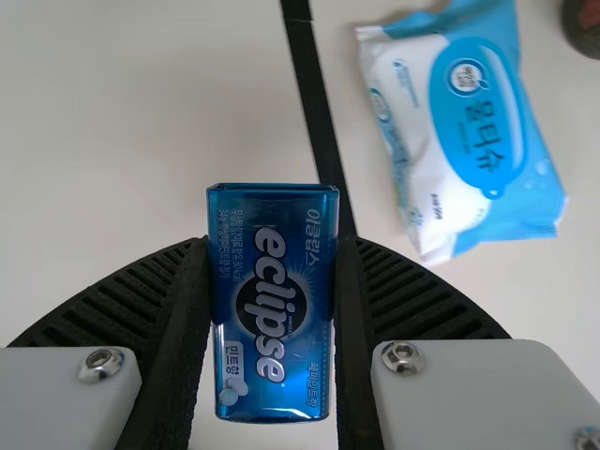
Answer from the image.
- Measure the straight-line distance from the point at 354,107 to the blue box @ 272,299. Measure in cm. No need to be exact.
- 18 cm
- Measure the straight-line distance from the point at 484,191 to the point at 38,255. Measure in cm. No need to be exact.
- 31 cm
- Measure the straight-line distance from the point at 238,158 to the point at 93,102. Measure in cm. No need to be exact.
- 11 cm
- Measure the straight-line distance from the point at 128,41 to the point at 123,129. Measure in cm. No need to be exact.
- 6 cm
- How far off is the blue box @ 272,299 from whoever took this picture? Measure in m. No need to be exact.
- 0.11 m
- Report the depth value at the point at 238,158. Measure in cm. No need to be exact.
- 26 cm
